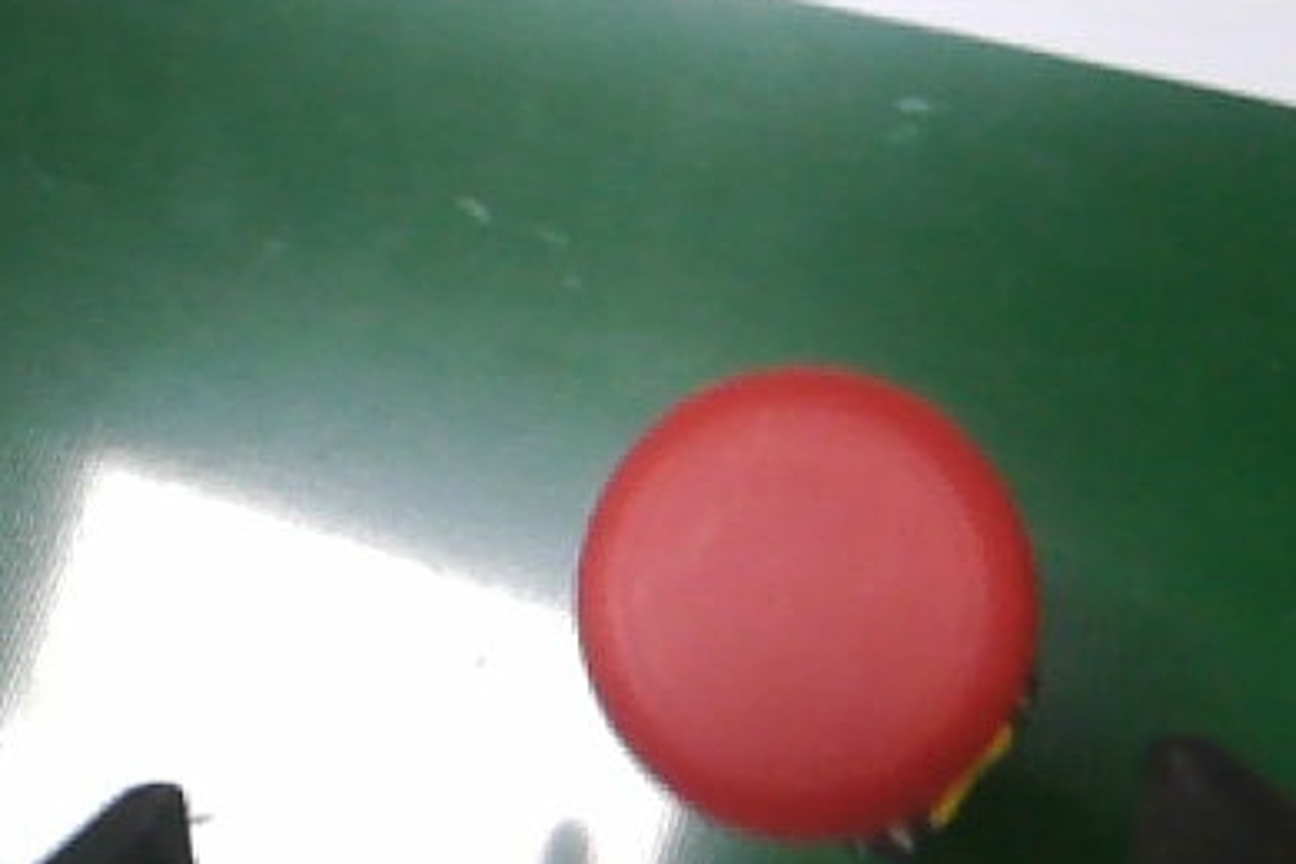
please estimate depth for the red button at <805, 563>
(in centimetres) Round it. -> 11 centimetres.
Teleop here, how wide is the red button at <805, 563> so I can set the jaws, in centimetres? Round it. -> 3 centimetres.
